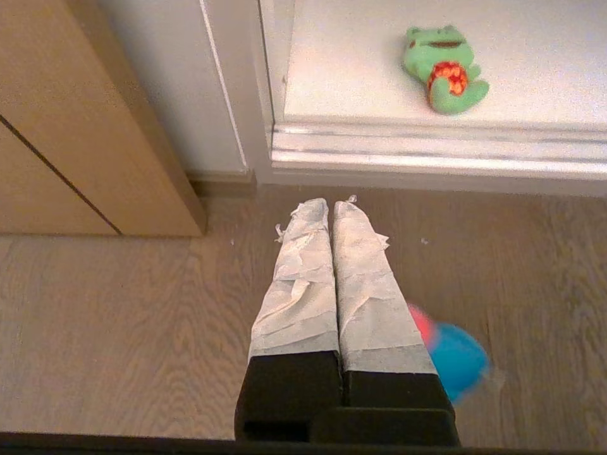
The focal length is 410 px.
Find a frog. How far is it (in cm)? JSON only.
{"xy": [438, 54], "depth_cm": 71.7}
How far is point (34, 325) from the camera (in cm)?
71.0
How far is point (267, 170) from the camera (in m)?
0.772
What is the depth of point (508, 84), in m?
0.771
